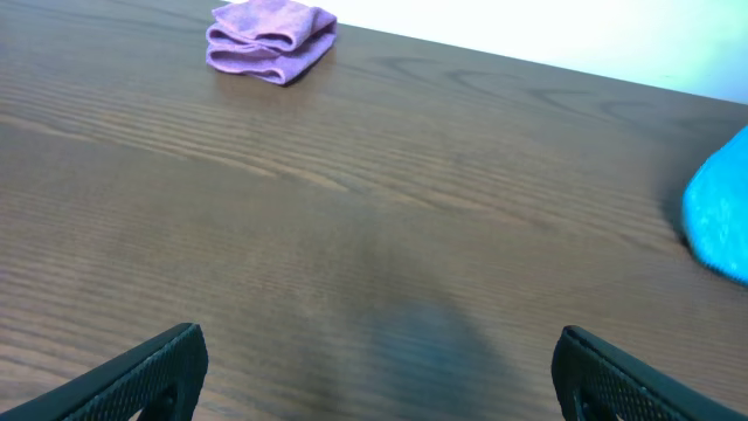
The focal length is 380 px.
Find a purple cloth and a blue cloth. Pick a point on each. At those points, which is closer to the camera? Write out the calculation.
Purple cloth: pixel (271, 35), depth: about 40.4 cm
Blue cloth: pixel (715, 199), depth: about 30.9 cm
Compare the depths: 30.9 < 40.4
Closer: blue cloth
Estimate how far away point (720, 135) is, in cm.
49.1
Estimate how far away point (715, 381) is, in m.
0.248
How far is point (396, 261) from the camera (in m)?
0.280
